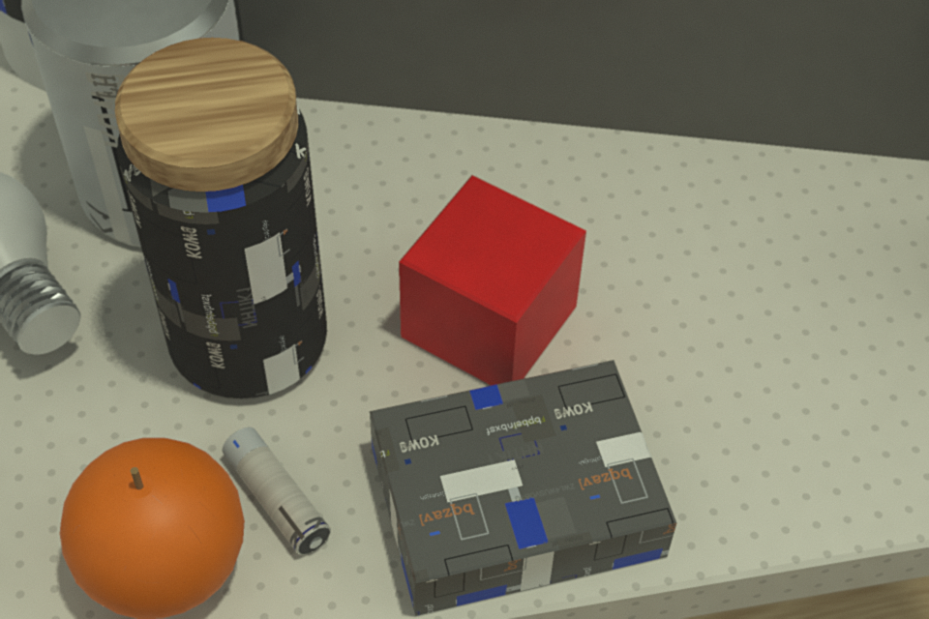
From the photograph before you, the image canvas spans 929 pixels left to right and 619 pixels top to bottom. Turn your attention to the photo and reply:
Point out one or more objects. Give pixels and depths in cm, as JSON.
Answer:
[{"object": "box", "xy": [519, 486], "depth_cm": 49.6}, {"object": "jar", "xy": [224, 213], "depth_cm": 45.5}]

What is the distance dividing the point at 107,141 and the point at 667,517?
0.242 meters

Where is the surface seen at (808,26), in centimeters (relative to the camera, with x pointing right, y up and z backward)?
(13.5, 11.1, -57.1)

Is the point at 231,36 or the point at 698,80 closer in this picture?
the point at 231,36

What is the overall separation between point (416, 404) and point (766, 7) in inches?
8.21

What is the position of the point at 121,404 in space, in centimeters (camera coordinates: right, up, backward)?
(-12.8, -3.6, -54.5)

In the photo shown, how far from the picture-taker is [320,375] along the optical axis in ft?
1.817

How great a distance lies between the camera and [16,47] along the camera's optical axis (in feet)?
2.051

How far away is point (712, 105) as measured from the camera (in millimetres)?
612

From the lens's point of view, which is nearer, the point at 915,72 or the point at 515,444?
the point at 515,444

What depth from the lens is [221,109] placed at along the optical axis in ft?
1.481

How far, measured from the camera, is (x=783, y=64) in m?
0.589

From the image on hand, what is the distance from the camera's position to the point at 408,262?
1.718 ft

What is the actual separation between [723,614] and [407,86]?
0.851 metres

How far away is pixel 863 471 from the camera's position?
53.3cm

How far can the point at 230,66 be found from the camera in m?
0.463

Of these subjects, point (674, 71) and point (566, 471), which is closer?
point (566, 471)

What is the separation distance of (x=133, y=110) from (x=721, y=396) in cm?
24.2
